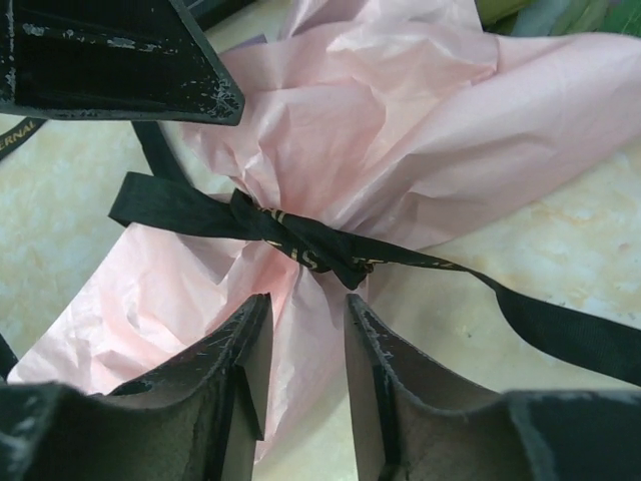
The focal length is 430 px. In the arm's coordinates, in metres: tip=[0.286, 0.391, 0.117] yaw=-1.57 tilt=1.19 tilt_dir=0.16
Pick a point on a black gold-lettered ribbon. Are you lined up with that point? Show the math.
Black gold-lettered ribbon: pixel (17, 135)
Going straight down, the gripper lands at: (343, 316)
Error right in the picture ≈ -0.334 m
Error up in the picture ≈ 0.188 m
Picture right, in the arm's axes = (cos(yaw), sin(yaw)) = (cos(-1.57), sin(-1.57)) = (0.001, -1.000)
Picture up, in the arm's axes = (-sin(yaw), cos(yaw)) = (1.000, 0.001)
Move = error right * picture right + error up * picture up = -0.334 * (0.001, -1.000) + 0.188 * (1.000, 0.001) = (0.188, 0.334) m
Goal = tip + move = (0.286, 0.391) + (0.188, 0.334) = (0.474, 0.725) m
Length of the move = sqrt(0.188^2 + 0.334^2) = 0.383 m
Lined up (within 0.02 m)? 0.383 >= 0.02, so no
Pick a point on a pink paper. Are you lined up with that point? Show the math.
Pink paper: pixel (424, 120)
Going straight down, the gripper lands at: (343, 316)
Error right in the picture ≈ 0.042 m
Error up in the picture ≈ 0.072 m
Picture right, in the arm's axes = (cos(yaw), sin(yaw)) = (cos(-1.57), sin(-1.57)) = (0.001, -1.000)
Picture up, in the arm's axes = (-sin(yaw), cos(yaw)) = (1.000, 0.001)
Move = error right * picture right + error up * picture up = 0.042 * (0.001, -1.000) + 0.072 * (1.000, 0.001) = (0.072, -0.042) m
Goal = tip + move = (0.286, 0.391) + (0.072, -0.042) = (0.358, 0.349) m
Length of the move = sqrt(0.072^2 + (-0.042)^2) = 0.083 m
Lined up (within 0.02 m)? 0.083 >= 0.02, so no
